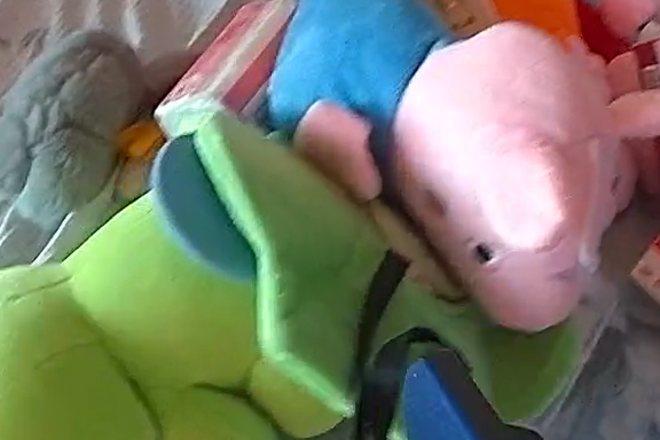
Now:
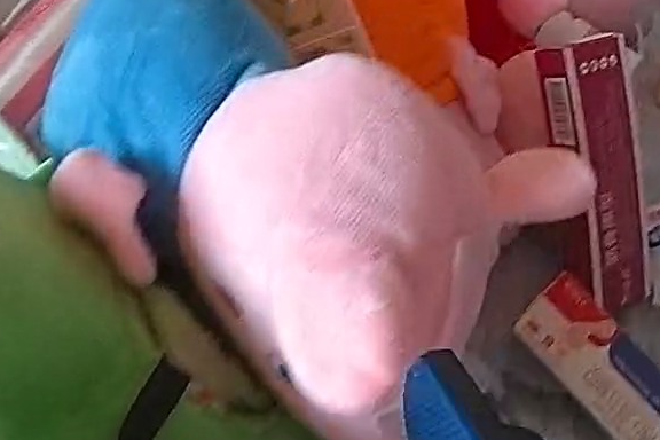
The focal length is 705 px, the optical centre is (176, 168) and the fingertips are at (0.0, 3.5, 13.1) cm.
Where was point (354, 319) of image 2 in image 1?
[534, 181]
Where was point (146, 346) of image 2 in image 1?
[375, 241]
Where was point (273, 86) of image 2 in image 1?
[457, 49]
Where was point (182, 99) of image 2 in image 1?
[391, 65]
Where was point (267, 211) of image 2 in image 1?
[466, 123]
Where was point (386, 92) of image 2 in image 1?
[539, 43]
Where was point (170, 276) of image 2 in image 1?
[387, 193]
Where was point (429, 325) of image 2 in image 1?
[581, 195]
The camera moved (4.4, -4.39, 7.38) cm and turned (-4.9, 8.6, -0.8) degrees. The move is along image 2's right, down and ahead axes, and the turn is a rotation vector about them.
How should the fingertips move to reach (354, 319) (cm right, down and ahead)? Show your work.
In image 1: (534, 181)
Lens distortion: significant, but it mostly cancels in the depth
With the camera's turn undone = (534, 181) rotated by (4.9, -8.6, 0.8) degrees = (410, 126)
Parallax in y = 126 - 319 = -193 px
Pixels from centre = 126 - 168 = -42 px
Depth = (focal length × move down - pixels from centre × move ahead) / parallax = (705 × (-4.39) - (-42) × 7.38) / (-193) = (-3094.95 - (-309.96)) / (-193) = -2784.99 / (-193) = 14.4 cm
Right of the camera ≈ 3.8 cm
Down from the camera ≈ 3.2 cm
From the fingertips = (right, down, depth) - fingertips = (3.8, 3.2, 14.4) - (0.0, 3.5, 13.1) = (3.8, -0.3, 1.3) cm
Between the fingers? maybe
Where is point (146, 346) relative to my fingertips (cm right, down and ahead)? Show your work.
In image 1: (375, 241)
Lens distortion: small
With the camera's turn undone = (375, 241) rotated by (4.9, -8.6, 0.8) degrees = (263, 181)
Parallax in y = 181 - 346 = -165 px
Pixels from centre = 181 - 168 = 13 px
Depth = (focal length × move down - pixels from centre × move ahead) / parallax = (705 × (-4.39) - 13 × 7.38) / (-165) = (-3094.95 - 95.94) / (-165) = -3190.89 / (-165) = 19.3 cm
Right of the camera = (x - centre x) × depth / focal length = (146 - 176) × 19.3 / 705 = -0.8 cm
Down from the camera = (y - centre y) × depth / focal length = (346 - 168) × 19.3 / 705 = 4.9 cm
From the fingertips = (right, down, depth) - fingertips = (-0.8, 4.9, 19.3) - (0.0, 3.5, 13.1) = (-0.8, 1.4, 6.2) cm
Between the fingers? no
